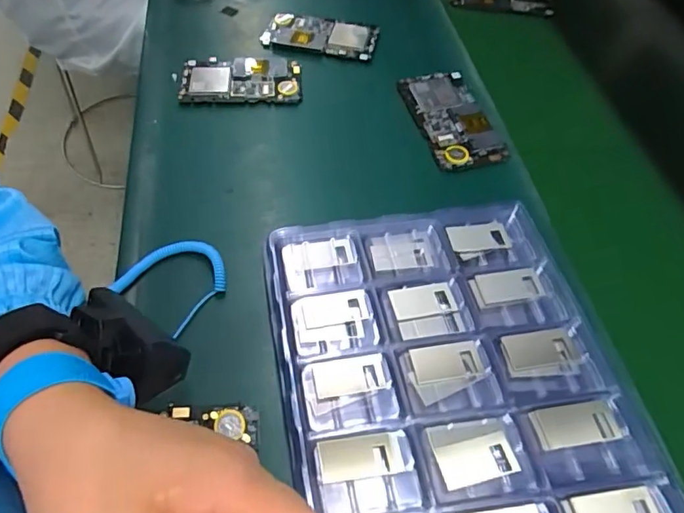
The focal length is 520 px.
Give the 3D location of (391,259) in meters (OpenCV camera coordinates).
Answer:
(0.034, 0.001, 0.399)

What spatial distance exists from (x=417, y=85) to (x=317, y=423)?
35.7cm

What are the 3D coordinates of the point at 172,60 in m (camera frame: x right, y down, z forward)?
(-0.185, -0.215, 0.526)

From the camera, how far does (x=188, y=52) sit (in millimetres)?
532

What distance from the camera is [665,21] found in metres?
0.787

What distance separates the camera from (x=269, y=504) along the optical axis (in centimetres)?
17.8

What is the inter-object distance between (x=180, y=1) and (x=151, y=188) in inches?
11.62

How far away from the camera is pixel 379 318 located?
37.1 cm

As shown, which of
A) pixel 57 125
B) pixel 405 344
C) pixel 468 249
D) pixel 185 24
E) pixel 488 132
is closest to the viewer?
pixel 405 344

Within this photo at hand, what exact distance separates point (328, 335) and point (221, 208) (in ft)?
0.521

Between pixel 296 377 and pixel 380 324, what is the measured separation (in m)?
0.069

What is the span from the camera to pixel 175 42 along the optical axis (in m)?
0.542

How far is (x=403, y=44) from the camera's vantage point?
577 mm

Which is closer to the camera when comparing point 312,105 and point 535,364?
point 535,364

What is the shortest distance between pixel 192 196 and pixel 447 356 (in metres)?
0.248

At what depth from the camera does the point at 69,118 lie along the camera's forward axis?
138.1 centimetres

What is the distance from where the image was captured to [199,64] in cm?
52.5

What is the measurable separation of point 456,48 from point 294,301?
35.2 cm

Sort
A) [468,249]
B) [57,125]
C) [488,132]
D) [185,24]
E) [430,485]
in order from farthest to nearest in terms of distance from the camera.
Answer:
[57,125], [185,24], [488,132], [468,249], [430,485]

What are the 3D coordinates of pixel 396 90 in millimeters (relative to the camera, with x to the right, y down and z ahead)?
(54, -175, 538)

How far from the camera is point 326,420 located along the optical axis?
1.096 feet

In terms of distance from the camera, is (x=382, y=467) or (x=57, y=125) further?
(x=57, y=125)
